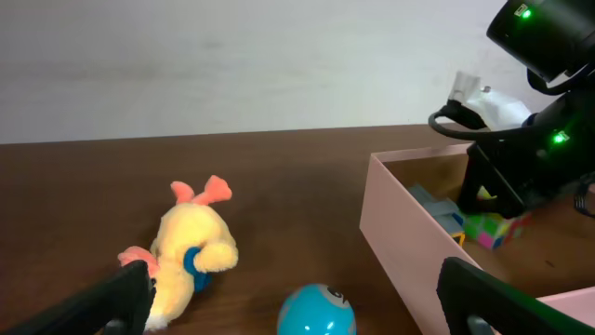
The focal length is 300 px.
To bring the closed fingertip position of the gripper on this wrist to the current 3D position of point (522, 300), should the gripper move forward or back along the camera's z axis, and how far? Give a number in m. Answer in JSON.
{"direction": "back", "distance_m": 0.030}

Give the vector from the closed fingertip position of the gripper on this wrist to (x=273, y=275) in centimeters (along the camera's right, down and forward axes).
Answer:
(-2.5, 7.6, 21.1)

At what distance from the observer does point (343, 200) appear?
1.384 feet

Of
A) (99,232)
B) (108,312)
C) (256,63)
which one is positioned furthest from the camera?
(256,63)

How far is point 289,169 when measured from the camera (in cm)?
49.3

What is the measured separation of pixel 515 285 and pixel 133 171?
1.724 ft

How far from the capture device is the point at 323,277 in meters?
0.305

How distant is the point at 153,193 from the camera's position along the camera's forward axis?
0.430 metres

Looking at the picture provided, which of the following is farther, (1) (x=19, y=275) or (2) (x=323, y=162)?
(2) (x=323, y=162)

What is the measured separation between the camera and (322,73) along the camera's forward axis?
594 millimetres

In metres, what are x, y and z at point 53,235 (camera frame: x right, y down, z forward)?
(-0.290, 0.080, 0.352)

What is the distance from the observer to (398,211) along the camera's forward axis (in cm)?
26.9

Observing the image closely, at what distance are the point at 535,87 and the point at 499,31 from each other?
2.34 inches

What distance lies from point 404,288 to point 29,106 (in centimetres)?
67.5

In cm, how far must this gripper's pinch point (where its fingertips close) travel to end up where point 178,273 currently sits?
19.8

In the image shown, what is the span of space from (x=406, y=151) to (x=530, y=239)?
18.7 centimetres

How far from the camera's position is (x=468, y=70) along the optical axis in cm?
64.2

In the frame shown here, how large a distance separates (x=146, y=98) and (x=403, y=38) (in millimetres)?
505

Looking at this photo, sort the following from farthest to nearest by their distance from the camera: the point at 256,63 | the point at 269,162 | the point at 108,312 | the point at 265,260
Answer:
the point at 256,63
the point at 269,162
the point at 265,260
the point at 108,312

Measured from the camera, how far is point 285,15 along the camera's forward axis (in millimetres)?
536

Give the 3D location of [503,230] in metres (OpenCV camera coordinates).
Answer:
(0.224, 0.068, 0.328)

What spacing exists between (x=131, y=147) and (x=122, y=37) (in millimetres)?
190

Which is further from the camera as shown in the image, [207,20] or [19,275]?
[207,20]

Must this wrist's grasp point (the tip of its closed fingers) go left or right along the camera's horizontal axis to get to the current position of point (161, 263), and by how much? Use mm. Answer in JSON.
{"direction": "left", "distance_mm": 116}

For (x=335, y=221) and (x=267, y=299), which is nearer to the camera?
(x=267, y=299)

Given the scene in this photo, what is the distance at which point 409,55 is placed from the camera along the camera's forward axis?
60.6 cm

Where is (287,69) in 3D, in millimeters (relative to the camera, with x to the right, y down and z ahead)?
(-22, -190, 581)
